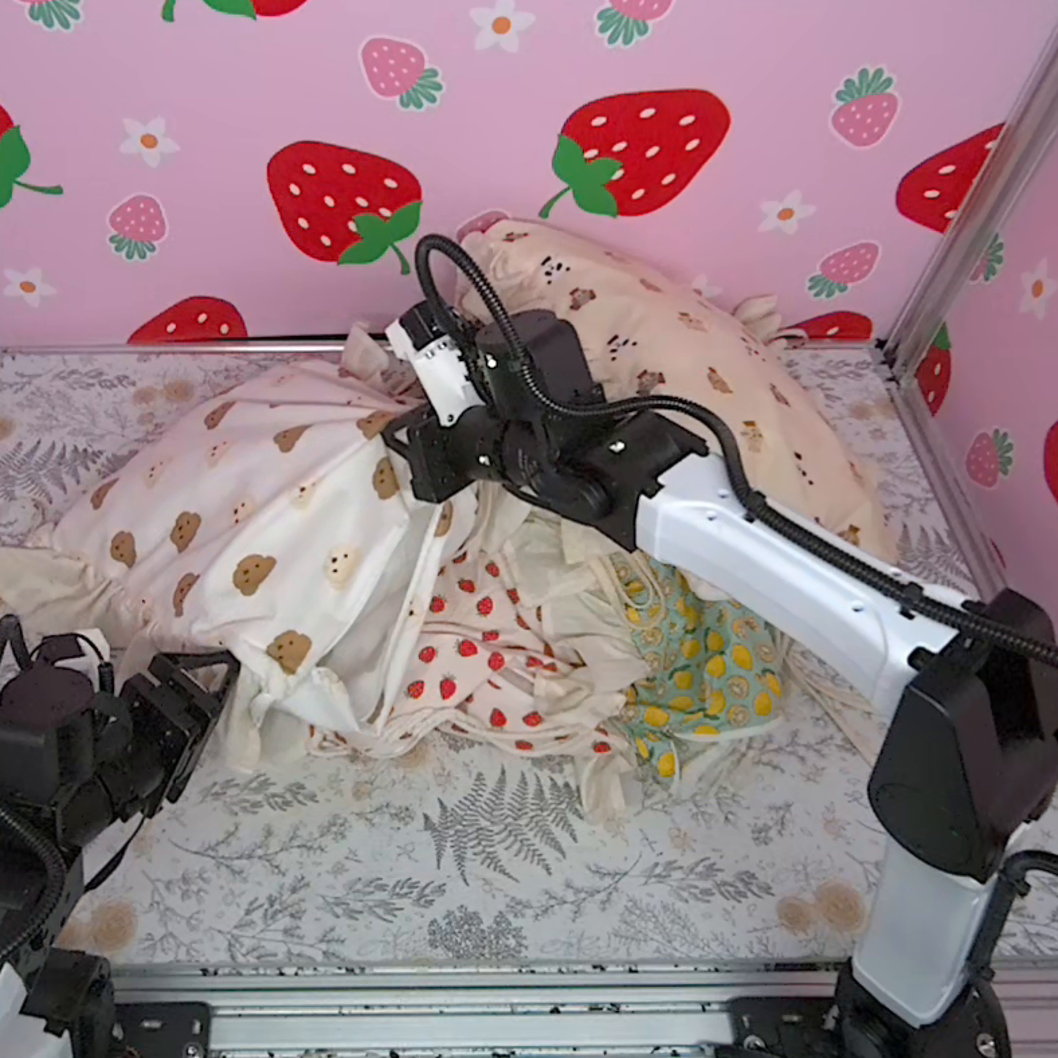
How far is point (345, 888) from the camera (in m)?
0.84
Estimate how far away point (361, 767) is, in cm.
90.6
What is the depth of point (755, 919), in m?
0.82
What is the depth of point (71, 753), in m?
0.61
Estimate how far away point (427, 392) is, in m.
0.74
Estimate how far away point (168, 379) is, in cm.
122.4
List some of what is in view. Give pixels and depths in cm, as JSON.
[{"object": "red strawberry print pillow", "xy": [516, 645], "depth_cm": 90.5}, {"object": "yellow lemon print pillow", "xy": [708, 663], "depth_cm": 88.1}]
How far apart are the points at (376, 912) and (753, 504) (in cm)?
49.8
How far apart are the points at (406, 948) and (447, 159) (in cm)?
78.7
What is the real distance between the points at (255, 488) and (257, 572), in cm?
8.4
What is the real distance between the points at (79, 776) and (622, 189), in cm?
84.2
